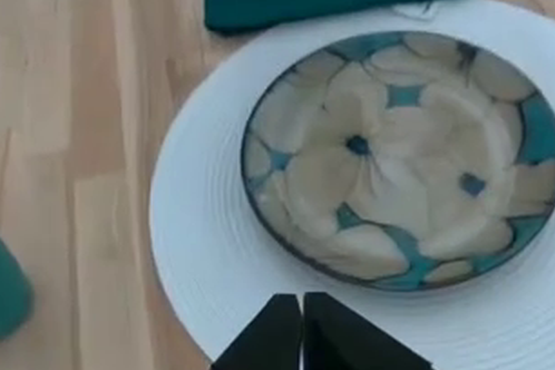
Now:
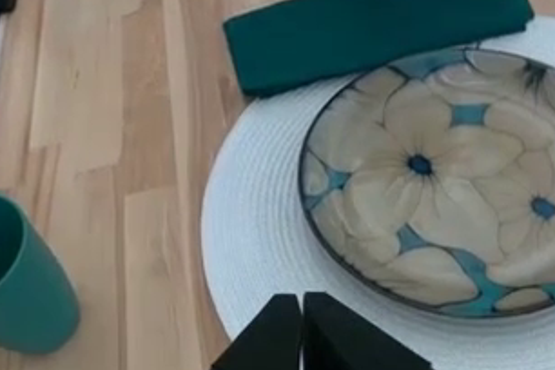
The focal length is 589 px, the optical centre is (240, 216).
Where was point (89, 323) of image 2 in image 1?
[41, 308]
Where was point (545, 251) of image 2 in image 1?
[471, 225]
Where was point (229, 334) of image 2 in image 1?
[178, 315]
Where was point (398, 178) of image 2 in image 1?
[336, 158]
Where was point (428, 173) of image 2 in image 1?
[366, 153]
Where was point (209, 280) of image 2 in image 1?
[158, 261]
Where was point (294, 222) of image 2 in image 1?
[238, 202]
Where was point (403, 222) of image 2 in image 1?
[341, 201]
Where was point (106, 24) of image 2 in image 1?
[53, 8]
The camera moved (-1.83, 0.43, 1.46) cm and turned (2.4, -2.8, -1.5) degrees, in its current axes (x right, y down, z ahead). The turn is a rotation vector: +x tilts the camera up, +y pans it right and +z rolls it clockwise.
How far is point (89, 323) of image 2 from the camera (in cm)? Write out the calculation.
In image 1: (41, 308)
Lens distortion: small
Corrected for the turn = (41, 308) rotated by (-2.4, 2.8, 1.5) degrees = (69, 327)
Parallax in x = 69 − 89 = -20 px
Pixels from centre = 69 − 240 = -171 px
Depth = (focal length × move right − pixels from centre × move ahead) / parallax = (589 × (-1.83) − (-171) × 1.46) / (-20) = (-1077.87 − (-249.66)) / (-20) = -828.21 / (-20) = 41.4 cm
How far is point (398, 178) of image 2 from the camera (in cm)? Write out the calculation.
In image 1: (336, 158)
Lens distortion: small
Corrected for the turn = (336, 158) rotated by (-2.4, 2.8, 1.5) degrees = (367, 185)
Parallax in x = 367 − 398 = -31 px
Pixels from centre = 367 − 240 = 127 px
Depth = (focal length × move right − pixels from centre × move ahead) / parallax = (589 × (-1.83) − 127 × 1.46) / (-31) = (-1077.87 − 185.42) / (-31) = -1263.29 / (-31) = 40.8 cm
